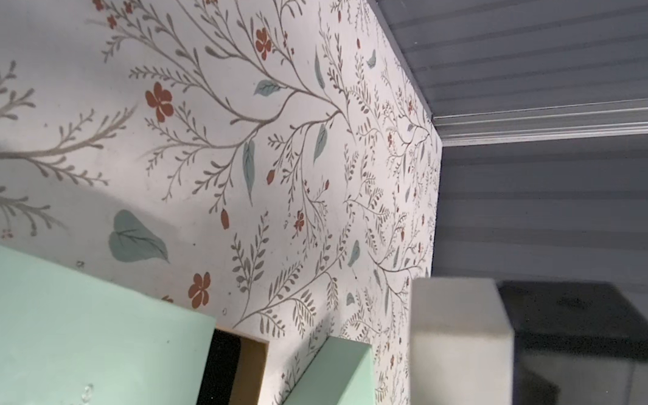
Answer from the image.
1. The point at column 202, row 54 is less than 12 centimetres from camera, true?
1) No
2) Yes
1
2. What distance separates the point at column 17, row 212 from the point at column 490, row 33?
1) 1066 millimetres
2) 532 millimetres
2
